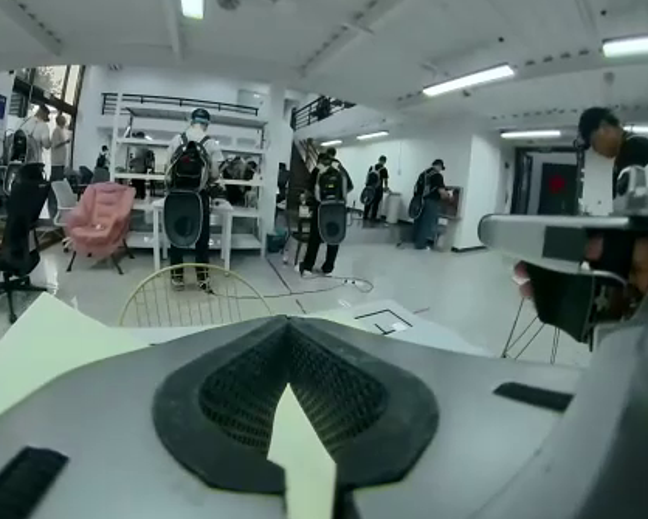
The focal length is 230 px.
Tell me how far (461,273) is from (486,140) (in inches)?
116.29

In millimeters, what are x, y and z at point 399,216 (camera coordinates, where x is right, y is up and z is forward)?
(1786, 975, 5429)

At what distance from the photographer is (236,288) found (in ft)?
6.97

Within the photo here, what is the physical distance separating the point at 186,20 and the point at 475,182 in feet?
17.61

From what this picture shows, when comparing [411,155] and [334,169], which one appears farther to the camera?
[411,155]

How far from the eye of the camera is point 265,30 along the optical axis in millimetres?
1746

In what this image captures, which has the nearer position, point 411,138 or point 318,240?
point 318,240

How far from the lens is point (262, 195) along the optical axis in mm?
3051

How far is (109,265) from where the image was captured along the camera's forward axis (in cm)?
190.0

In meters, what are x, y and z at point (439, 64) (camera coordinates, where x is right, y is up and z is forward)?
(1.596, 2.355, 2.233)

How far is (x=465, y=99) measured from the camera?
3.17 meters

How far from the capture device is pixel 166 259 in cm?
233.2

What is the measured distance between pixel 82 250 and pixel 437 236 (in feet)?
17.84

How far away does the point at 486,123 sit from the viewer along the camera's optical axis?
3.92m

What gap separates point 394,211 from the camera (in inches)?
209.37

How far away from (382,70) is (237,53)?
2057 millimetres

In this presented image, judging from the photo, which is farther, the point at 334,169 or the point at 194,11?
the point at 334,169
